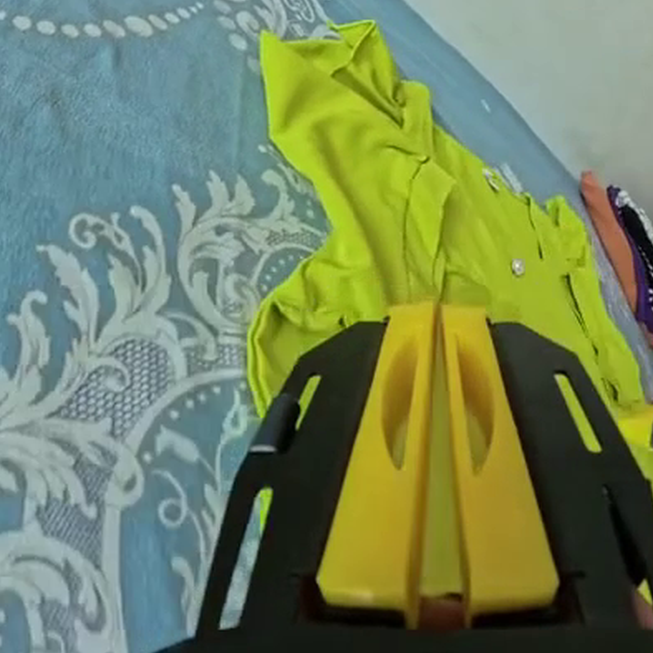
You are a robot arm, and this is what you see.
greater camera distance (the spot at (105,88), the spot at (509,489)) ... The spot at (105,88)
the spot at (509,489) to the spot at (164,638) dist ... 152mm
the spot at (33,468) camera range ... 151mm
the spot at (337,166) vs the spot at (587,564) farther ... The spot at (337,166)
